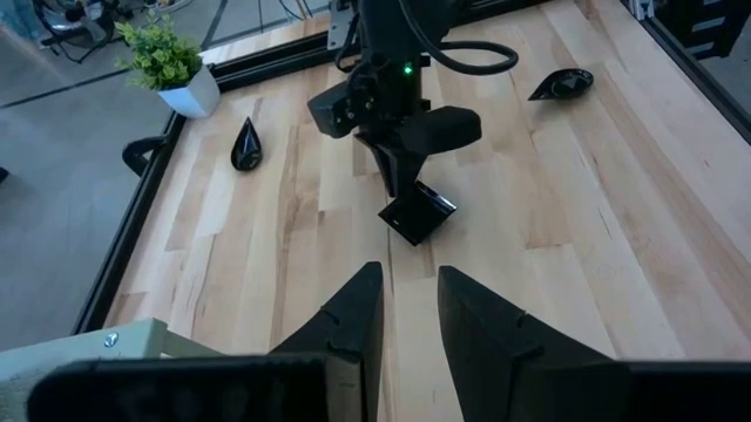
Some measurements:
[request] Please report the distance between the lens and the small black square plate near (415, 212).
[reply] The depth is 41.1 cm.
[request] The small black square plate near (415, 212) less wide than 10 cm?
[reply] yep
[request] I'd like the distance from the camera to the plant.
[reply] The plant sits about 56.4 cm away.
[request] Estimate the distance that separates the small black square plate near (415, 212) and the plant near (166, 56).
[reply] roughly 45.5 cm
